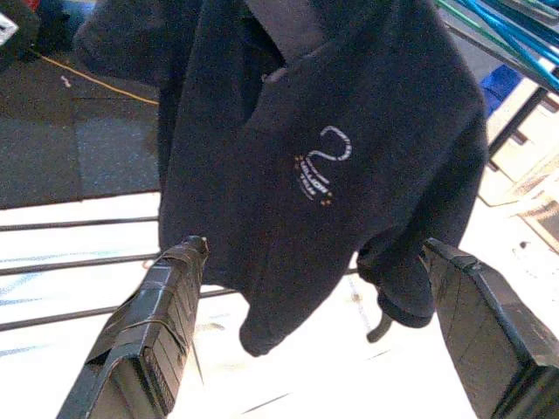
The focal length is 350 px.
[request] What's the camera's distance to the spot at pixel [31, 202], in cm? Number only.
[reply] 85.6
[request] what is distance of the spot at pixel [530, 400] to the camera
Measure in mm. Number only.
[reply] 64
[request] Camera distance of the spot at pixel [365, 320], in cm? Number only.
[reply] 89.5
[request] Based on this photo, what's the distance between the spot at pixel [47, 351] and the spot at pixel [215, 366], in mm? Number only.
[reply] 326
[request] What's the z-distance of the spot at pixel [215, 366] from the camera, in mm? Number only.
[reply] 744
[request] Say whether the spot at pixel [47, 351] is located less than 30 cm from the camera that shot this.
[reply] no
